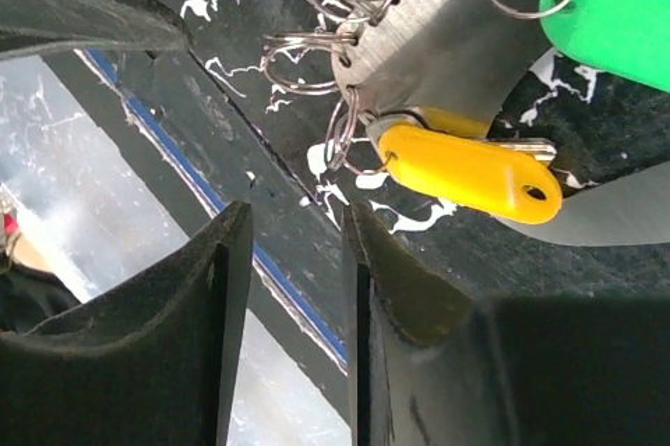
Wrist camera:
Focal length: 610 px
(1) Along the viewing direction, how far away is the yellow-tagged key? Tell me briefly.
Solution: Roughly 15 cm from the viewpoint.
(2) Check the length of the yellow-tagged key. Tell me briefly.
Solution: Looks like 5 cm.
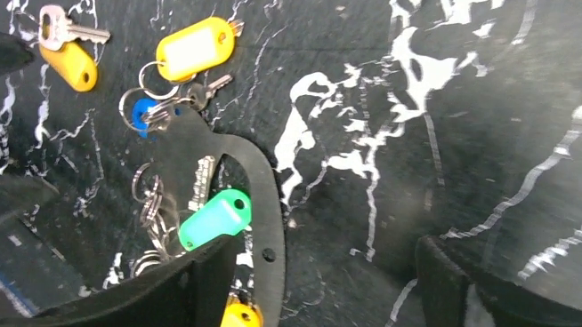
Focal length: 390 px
(3) Along the viewing direction, how far away is the yellow-tagged key @ 195,49? Tell me briefly.
Solution: Roughly 19 cm from the viewpoint.
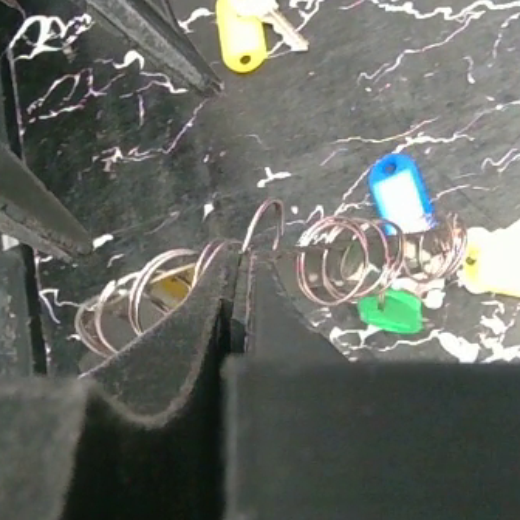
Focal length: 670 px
(4) Along the viewing direction, how far away is the yellow-tagged key @ 517,268? Tell me briefly.
Solution: Roughly 27 cm from the viewpoint.
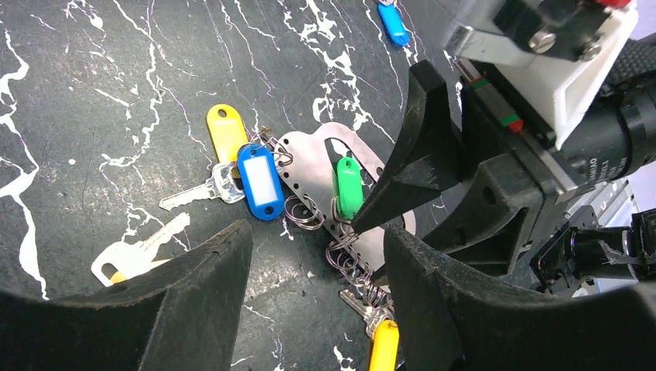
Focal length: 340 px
(5) Along the viewing direction, how far away is the dangling green key @ 349,179? Tell me briefly.
Solution: Roughly 25 cm from the viewpoint.
